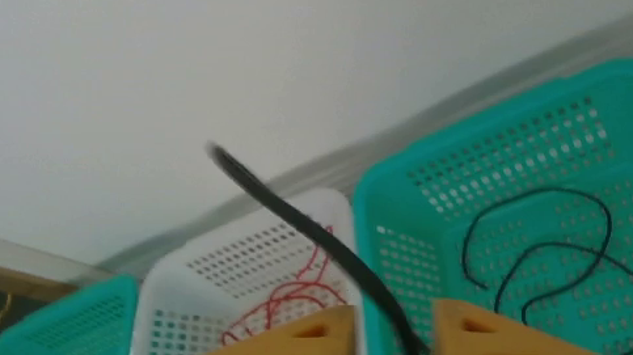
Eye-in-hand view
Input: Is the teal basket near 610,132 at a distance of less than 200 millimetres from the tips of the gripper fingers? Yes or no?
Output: no
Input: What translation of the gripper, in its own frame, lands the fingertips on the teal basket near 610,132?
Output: 175 millimetres to the right; 114 millimetres down; 316 millimetres forward
